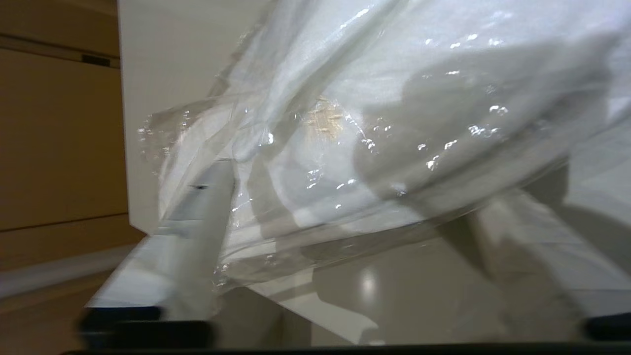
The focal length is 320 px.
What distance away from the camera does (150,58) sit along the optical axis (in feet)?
0.91

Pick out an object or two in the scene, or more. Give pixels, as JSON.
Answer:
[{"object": "crinkly bag", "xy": [374, 113]}]

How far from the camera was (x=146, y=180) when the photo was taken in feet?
1.03

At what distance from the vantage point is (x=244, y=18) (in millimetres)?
194

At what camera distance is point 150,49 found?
0.908 feet

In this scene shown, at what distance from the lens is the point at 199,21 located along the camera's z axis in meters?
0.23
